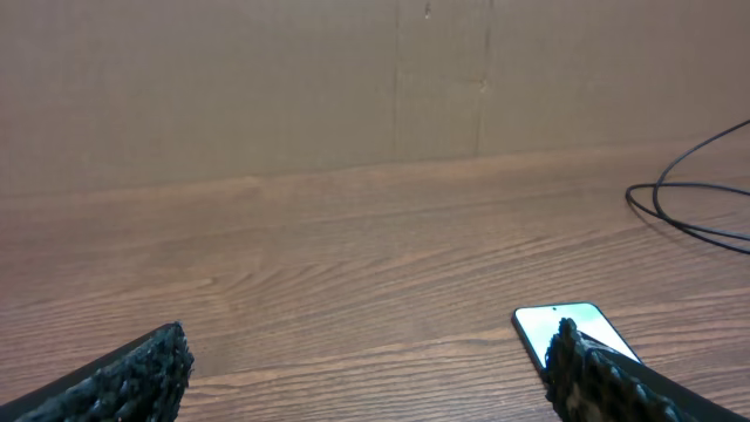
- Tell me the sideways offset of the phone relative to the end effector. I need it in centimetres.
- right 13.4 cm
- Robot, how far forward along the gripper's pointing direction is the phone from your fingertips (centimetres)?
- 17.5 cm
